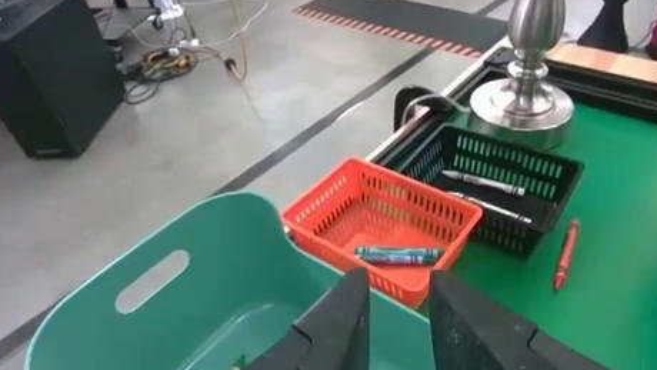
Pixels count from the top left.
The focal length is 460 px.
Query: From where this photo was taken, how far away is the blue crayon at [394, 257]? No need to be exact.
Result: Looks like 0.43 metres.
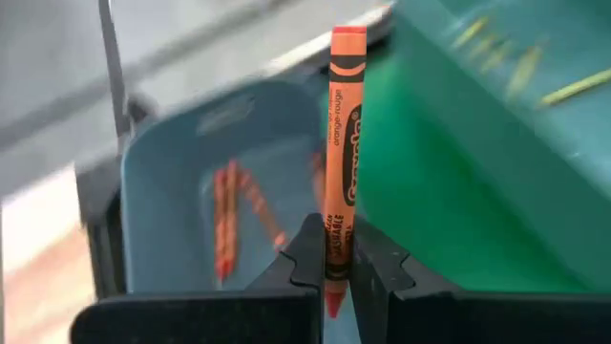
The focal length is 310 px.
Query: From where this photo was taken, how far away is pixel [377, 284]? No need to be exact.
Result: Looks like 0.06 metres.
